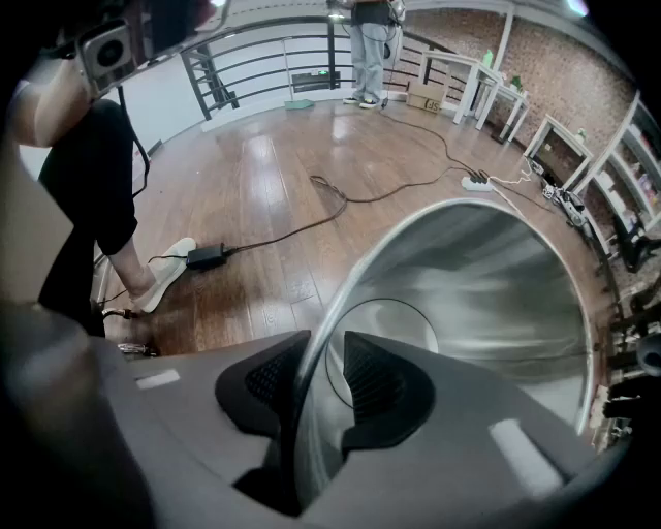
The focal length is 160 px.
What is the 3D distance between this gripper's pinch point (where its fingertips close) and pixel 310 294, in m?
0.22

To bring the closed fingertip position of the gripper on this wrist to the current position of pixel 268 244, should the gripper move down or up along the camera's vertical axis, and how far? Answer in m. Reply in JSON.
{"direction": "up", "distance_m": 0.093}

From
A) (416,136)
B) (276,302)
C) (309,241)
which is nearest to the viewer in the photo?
(276,302)

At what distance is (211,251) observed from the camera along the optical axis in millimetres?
338

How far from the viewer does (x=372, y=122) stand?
2.668 feet

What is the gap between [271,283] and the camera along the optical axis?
335 mm

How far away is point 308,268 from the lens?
1.157 ft

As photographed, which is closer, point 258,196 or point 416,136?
point 258,196

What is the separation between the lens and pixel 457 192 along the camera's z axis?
493 millimetres

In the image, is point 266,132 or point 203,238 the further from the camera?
point 266,132

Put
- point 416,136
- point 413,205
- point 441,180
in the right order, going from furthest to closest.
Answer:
1. point 416,136
2. point 441,180
3. point 413,205

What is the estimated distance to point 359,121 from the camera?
2.676 feet

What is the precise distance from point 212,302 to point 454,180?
0.96 meters

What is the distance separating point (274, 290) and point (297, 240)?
0.14 m

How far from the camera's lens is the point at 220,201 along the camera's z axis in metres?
0.47

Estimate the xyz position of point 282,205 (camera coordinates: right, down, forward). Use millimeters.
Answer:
(-147, -166, 448)

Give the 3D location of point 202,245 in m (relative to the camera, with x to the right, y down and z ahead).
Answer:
(-0.382, -0.043, 0.388)

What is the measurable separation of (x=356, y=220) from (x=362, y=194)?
112 mm

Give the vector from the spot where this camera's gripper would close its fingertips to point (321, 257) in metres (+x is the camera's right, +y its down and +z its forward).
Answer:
(-0.015, -0.058, 0.259)

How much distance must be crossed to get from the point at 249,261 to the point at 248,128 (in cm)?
112.9

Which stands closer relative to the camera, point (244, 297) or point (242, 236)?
point (244, 297)

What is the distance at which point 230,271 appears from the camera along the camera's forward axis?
34.8cm

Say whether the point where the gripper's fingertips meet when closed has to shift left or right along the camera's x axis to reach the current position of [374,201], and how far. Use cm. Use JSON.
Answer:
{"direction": "right", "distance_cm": 14.0}

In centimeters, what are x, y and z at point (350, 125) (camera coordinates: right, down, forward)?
(11.8, -81.5, 77.0)

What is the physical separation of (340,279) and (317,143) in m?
0.68

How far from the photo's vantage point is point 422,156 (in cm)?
60.9

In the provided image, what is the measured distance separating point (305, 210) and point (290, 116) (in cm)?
106.6
